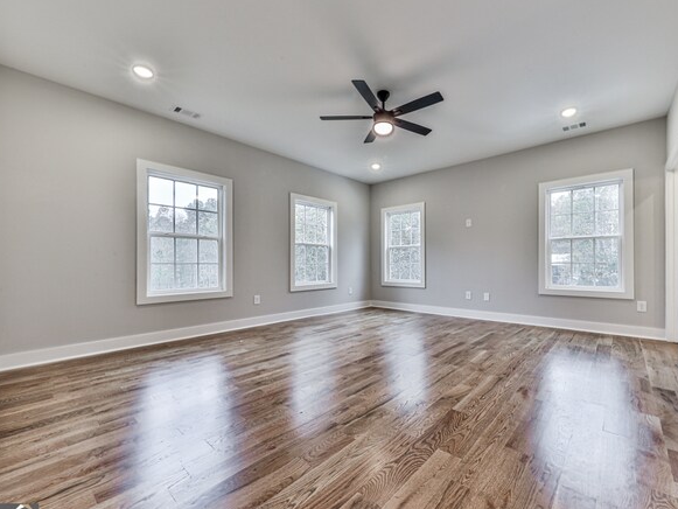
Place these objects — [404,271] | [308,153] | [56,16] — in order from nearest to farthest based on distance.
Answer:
[56,16] → [308,153] → [404,271]

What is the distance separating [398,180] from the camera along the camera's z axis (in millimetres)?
6647

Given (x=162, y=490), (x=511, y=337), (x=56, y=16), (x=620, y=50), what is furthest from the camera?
(x=511, y=337)

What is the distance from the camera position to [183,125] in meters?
4.09

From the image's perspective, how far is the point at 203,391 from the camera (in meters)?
2.39

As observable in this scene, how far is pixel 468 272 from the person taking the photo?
569cm

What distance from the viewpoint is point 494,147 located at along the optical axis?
5023mm

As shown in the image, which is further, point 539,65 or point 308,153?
point 308,153

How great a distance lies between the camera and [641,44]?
271 centimetres

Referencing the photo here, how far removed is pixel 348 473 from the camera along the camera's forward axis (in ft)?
4.90

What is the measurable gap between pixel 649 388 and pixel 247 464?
2.94 meters

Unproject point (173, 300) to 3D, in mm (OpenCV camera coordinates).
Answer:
(-2027, 560, 3924)

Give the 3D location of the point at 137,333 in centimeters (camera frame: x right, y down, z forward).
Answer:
(-229, 89, 364)

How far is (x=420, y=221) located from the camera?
6.31 meters

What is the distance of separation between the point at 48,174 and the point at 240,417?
3.04 m

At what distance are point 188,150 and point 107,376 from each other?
2774 millimetres

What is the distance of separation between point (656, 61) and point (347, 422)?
3.95m

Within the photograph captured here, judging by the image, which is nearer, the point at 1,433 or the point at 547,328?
the point at 1,433

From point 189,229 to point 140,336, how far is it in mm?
1402

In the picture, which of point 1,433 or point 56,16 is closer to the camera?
point 1,433

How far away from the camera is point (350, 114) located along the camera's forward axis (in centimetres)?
389

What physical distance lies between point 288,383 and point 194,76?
2.92 metres

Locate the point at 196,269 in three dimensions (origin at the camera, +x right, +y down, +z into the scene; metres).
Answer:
(-1.89, 0.19, 4.26)
